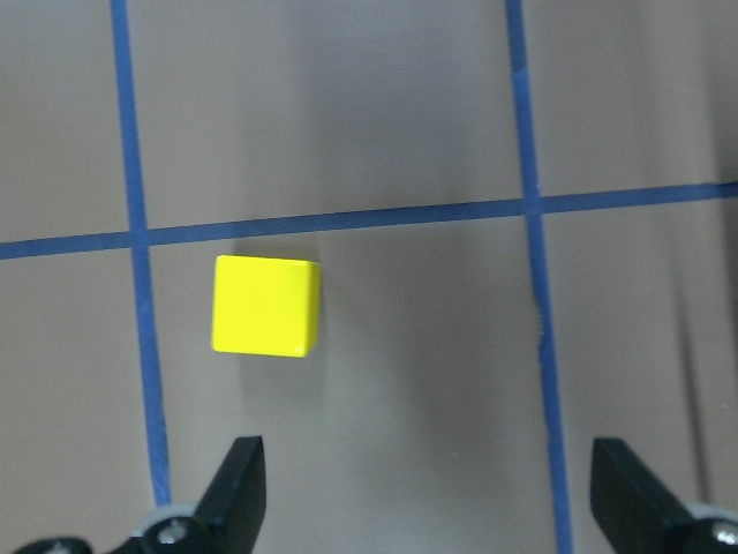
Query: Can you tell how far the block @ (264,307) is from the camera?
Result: Estimated at 27.2 centimetres.
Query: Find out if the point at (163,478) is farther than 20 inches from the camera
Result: no
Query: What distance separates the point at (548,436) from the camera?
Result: Its depth is about 31.7 centimetres.
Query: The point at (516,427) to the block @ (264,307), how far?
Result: Best guess: 16.5 centimetres.
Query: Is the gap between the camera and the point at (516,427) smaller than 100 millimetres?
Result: no
